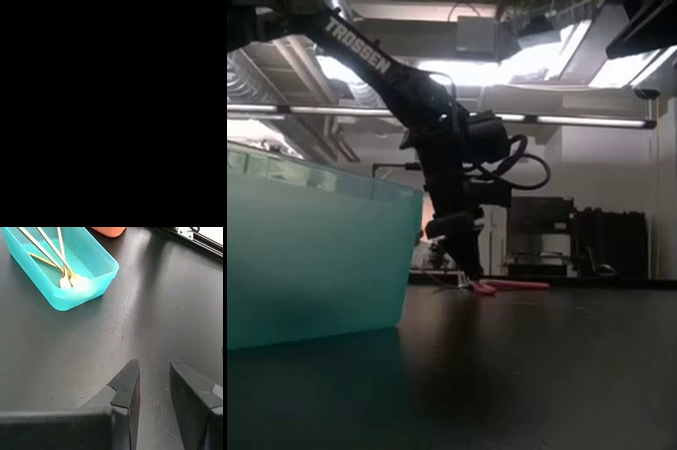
Depth comparison of pixel (70, 256) and pixel (21, 389): the farther is pixel (70, 256).
By my estimate, the teal tray at pixel (59, 264) is 39.1 cm from the camera.
From where the picture was taken, pixel (69, 297) is about 32.0 cm away.
The z-distance from the camera to pixel (46, 243) is 40.4 cm.
Of pixel (206, 339) and pixel (95, 358), the more remote from the camera is pixel (206, 339).
Taking depth into account, pixel (0, 263) and the teal tray at pixel (59, 264) are 9.9 cm apart.
From where the picture was taken, pixel (0, 263) is about 37.2 cm away.
